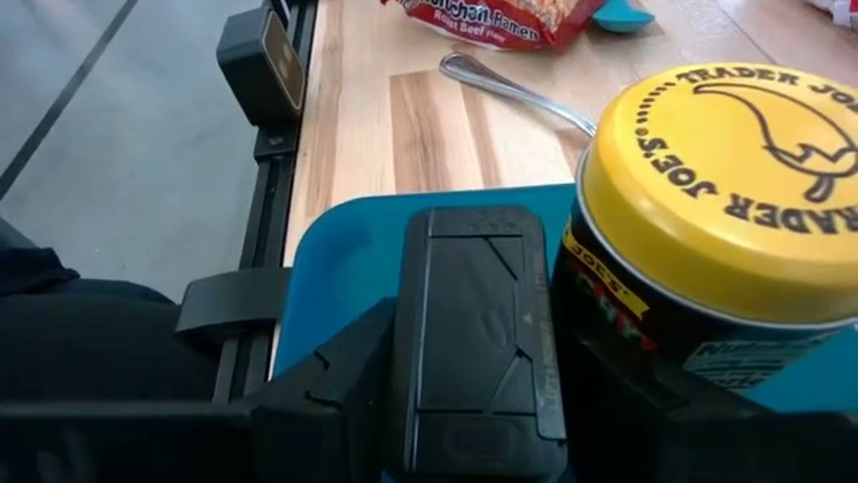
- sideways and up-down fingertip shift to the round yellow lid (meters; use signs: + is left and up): -0.03, 0.04
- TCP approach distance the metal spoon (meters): 0.20
